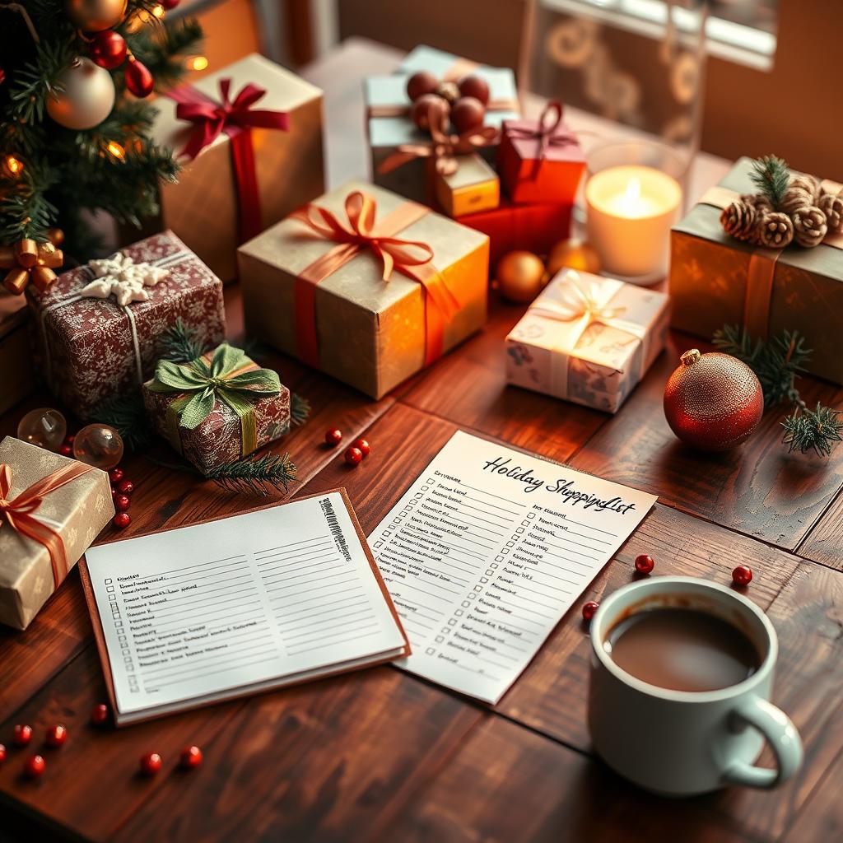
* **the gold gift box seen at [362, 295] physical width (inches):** 4.8
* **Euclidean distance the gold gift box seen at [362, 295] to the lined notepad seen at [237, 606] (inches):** 8.1
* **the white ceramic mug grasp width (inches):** 3.7
